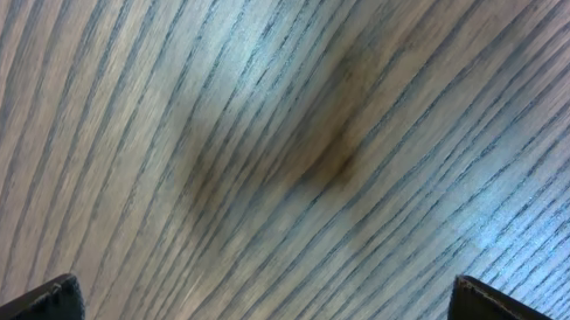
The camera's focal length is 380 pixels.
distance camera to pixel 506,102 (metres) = 0.13
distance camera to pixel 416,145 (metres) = 0.14
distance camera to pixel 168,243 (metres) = 0.16
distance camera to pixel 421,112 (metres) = 0.13
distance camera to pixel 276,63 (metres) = 0.13
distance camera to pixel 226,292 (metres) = 0.16
